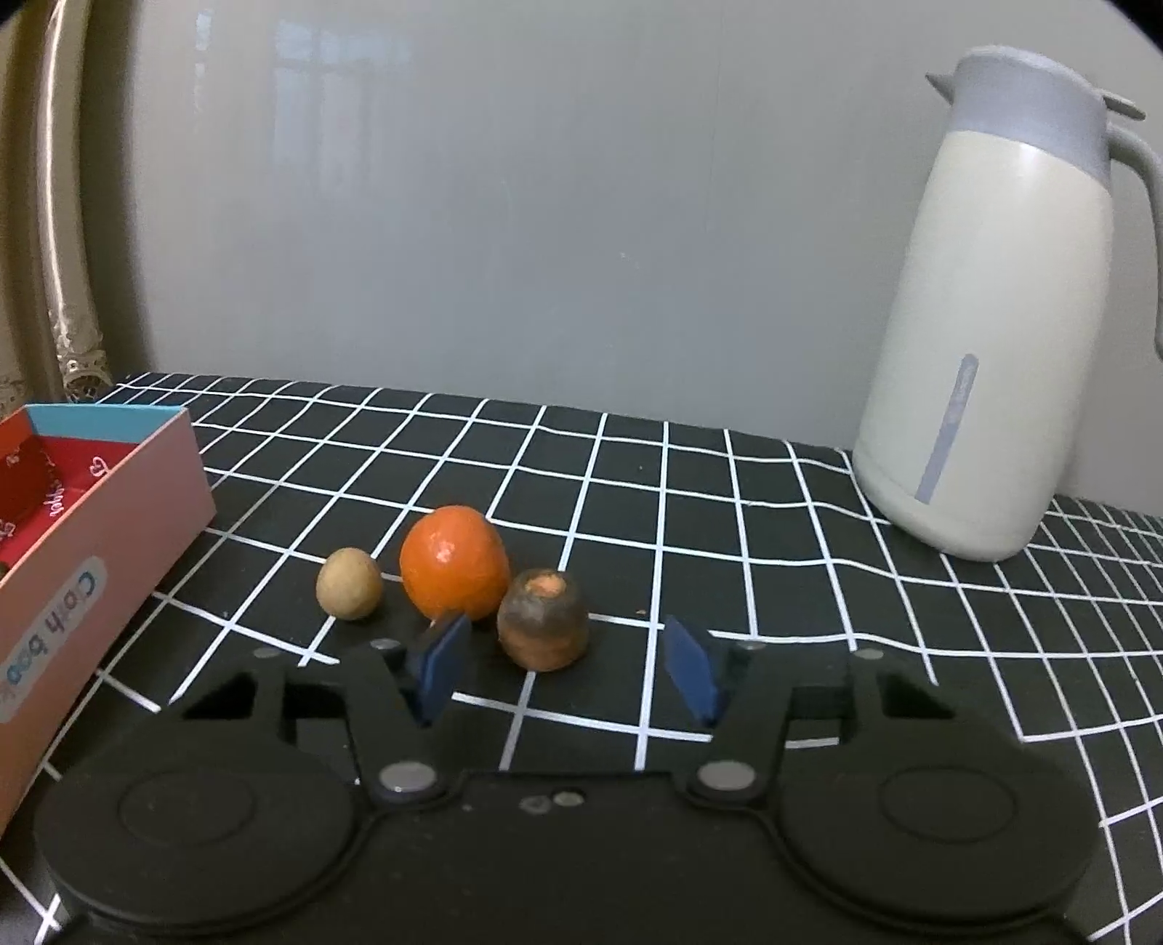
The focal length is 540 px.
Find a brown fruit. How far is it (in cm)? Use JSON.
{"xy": [544, 618], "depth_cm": 16.0}
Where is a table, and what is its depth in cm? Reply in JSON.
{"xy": [727, 524], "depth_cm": 24.6}
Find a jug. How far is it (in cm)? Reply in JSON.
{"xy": [996, 350], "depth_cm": 17.6}
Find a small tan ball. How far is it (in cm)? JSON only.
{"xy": [349, 584], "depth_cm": 17.1}
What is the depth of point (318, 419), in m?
0.31
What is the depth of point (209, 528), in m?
0.22
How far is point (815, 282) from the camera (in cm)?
29.6
